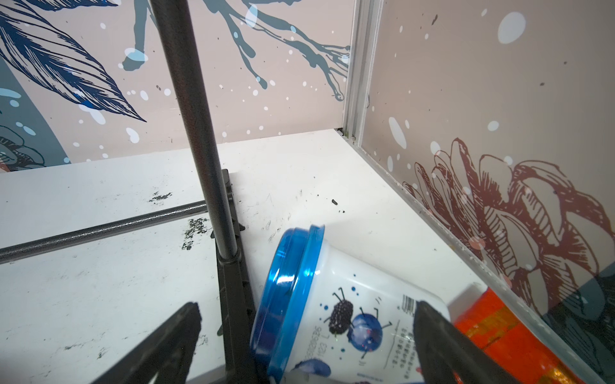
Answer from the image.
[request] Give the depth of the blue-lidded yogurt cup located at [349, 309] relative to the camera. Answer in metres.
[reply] That's 0.126 metres.
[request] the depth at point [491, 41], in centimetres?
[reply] It's roughly 21.8 centimetres from the lens.
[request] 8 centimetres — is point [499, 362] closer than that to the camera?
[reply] nope
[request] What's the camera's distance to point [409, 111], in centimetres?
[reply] 35.2 centimetres, roughly.
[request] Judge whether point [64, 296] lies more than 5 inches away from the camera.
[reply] yep
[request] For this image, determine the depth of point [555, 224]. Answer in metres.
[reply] Looks like 0.202 metres.
